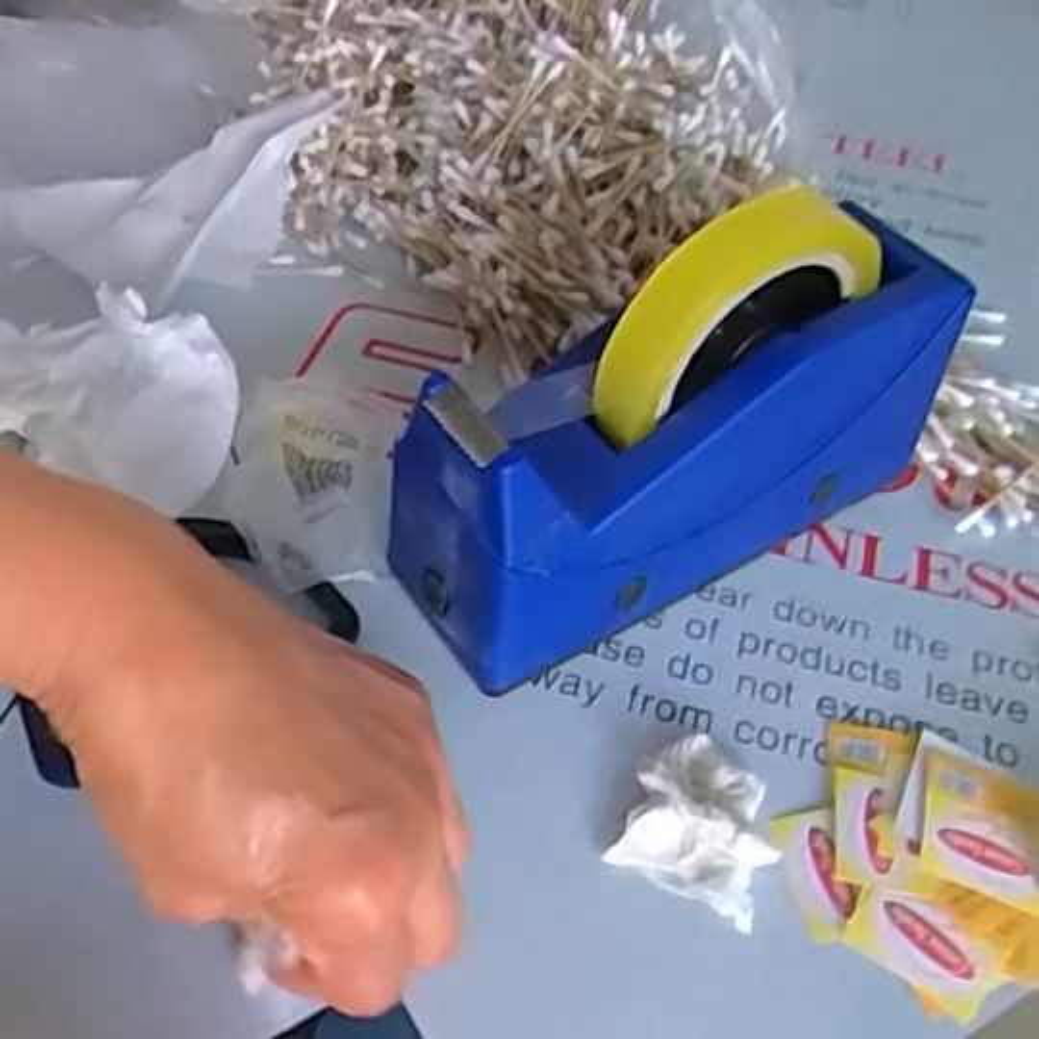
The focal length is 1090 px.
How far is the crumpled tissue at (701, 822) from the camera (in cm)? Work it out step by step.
Opposite edges: (636, 780), (780, 854)
Real span: about 5.0 cm
Apparent span = sqrt((780 - 636)^2 + (854 - 780)^2) = 162 px
Distance = focal length * real span / apparent span = 1090 * 5.0 / 162 = 33.6 cm
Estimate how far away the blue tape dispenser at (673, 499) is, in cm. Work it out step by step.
Opposite edges: (400, 586), (965, 275)
Real span: about 21.8 cm
Apparent span = sqrt((965 - 400)^2 + (586 - 275)^2) = 645 px
Distance = focal length * real span / apparent span = 1090 * 21.8 / 645 = 36.8 cm
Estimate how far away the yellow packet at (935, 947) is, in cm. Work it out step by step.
Opposite edges: (859, 892), (993, 992)
Real span: about 4.9 cm
Apparent span = sqrt((993 - 859)^2 + (992 - 892)^2) = 167 px
Distance = focal length * real span / apparent span = 1090 * 4.9 / 167 = 32.0 cm
